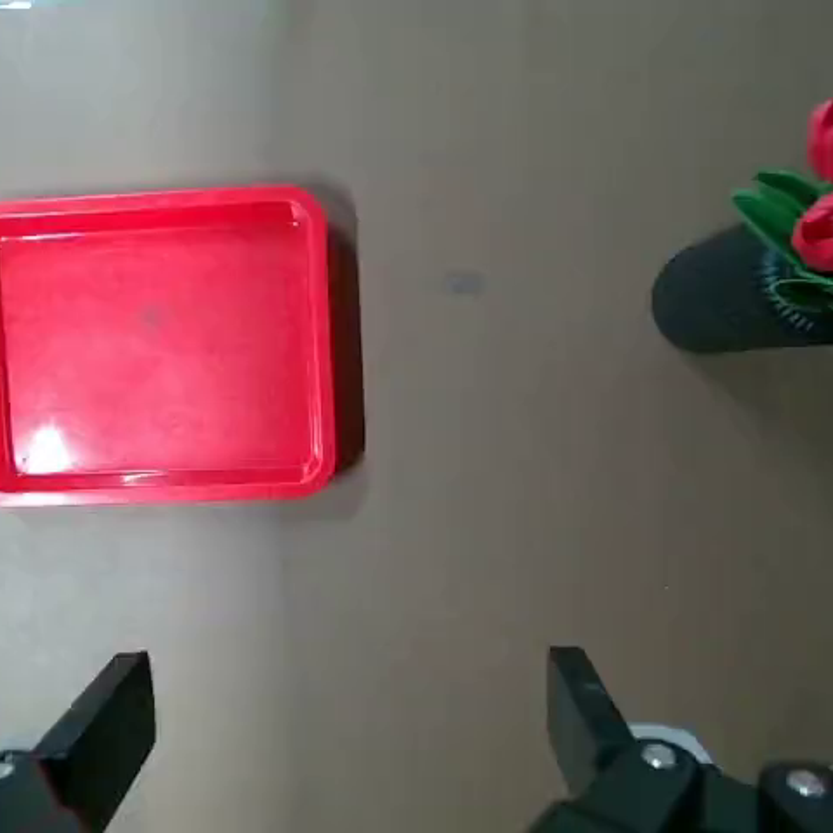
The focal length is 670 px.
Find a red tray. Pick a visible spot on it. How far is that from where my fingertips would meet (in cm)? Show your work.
Where the fingertips would meet: pixel (355, 654), depth ≈ 15.6 cm
Red tray: pixel (141, 334), depth ≈ 60.2 cm
Ahead = object depth - fingertip depth = 60.2 - 15.6 = 44.6 cm
Right of the fingertips ≈ -21.7 cm
Down from the fingertips ≈ -13.1 cm
Total distance = √(ahead² + right² + down²) = √(44.6² + (-21.7)² + (-13.1)²) = 51.3 cm
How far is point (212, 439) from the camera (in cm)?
60.5
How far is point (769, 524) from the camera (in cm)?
59.1
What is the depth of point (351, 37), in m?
0.58
